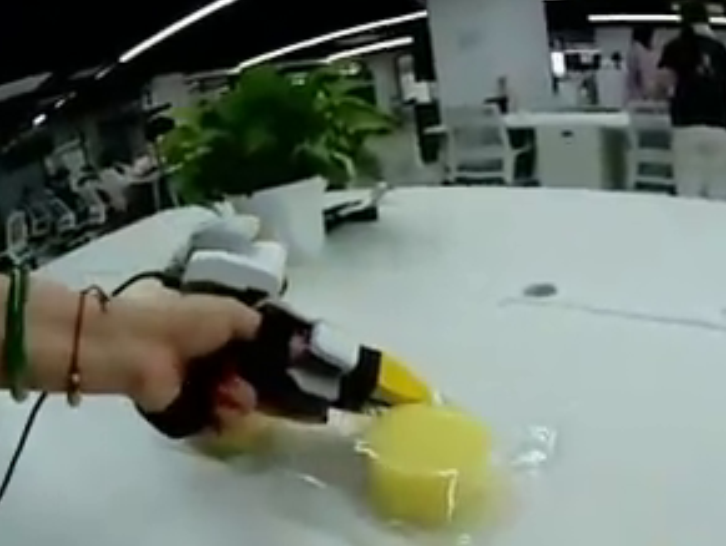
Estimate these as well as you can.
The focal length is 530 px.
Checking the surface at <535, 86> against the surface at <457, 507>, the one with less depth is the surface at <457, 507>.
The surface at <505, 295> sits 23 inches from the camera.
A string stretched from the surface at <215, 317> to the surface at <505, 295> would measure 15 inches.
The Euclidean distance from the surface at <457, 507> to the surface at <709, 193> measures 110 inches.
